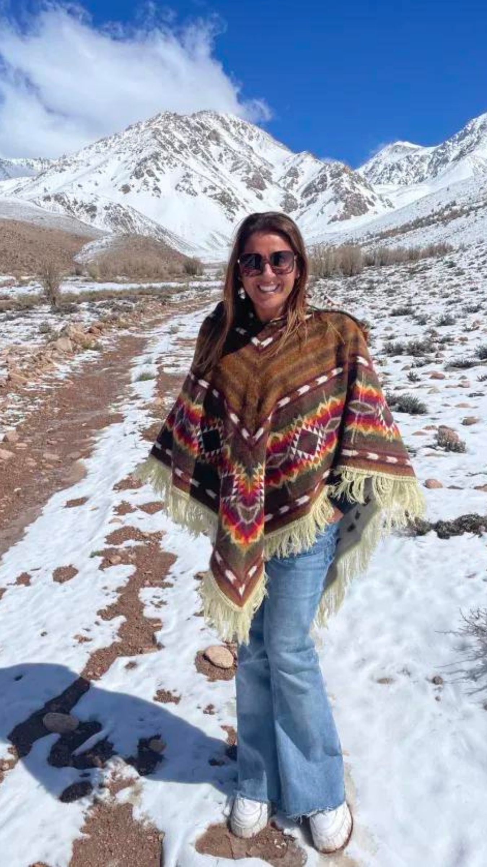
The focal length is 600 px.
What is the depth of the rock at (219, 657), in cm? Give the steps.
Endpoints: (204, 656), (234, 656)
Real span ≈ 17.3 cm
Span in pixels = 234 - 204 = 30 px
Distance = focal length · real span / span in pixels = 600 · 17.3 / 30 = 346.0 cm
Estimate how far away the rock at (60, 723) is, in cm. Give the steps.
Endpoints: (42, 720), (78, 726)
Real span ≈ 18.3 cm
Span in pixels = √((78 - 42)² + (726 - 720)²) = 36 px
Distance = focal length · real span / span in pixels = 600 · 18.3 / 36 = 305.0 cm
